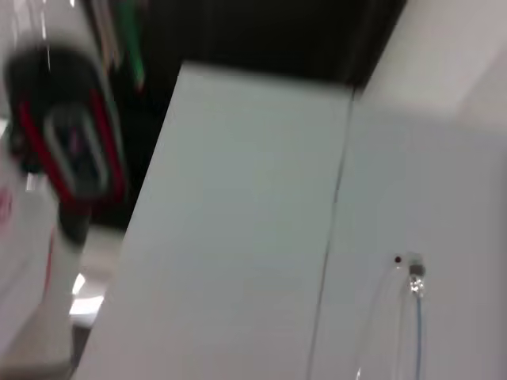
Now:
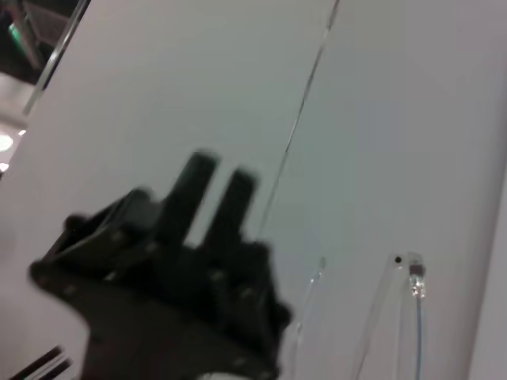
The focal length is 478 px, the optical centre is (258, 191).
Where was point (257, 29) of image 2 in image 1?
[292, 170]
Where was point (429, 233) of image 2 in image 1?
[480, 330]
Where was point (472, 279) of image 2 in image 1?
out of view
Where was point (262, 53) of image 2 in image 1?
[300, 189]
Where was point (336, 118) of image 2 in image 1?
[374, 235]
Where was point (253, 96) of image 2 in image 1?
[299, 227]
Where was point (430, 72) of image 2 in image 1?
[449, 181]
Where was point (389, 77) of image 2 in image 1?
[413, 191]
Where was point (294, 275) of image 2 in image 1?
out of view
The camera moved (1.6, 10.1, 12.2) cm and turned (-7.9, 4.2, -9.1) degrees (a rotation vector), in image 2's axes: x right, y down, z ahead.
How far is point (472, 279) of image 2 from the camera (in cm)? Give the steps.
In image 1: out of view, so can't triangulate
Depth ≈ 69.2 cm
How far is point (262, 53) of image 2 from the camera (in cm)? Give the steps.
In image 1: (300, 189)
Lens distortion: small
Corrected for the turn = (300, 189) rotated by (7.9, -4.2, 9.1) degrees = (270, 127)
Disparity in y = 127 - 53 = 74 px
Pixels from centre = 127 - 191 = -64 px
Depth = (focal length · move down - pixels from centre · move ahead) / disparity = (478 · 10.1 - (-64) · 12.2) / 74 = (4827.8 - (-780.8)) / 74 = 5608.6 / 74 = 75.8 cm
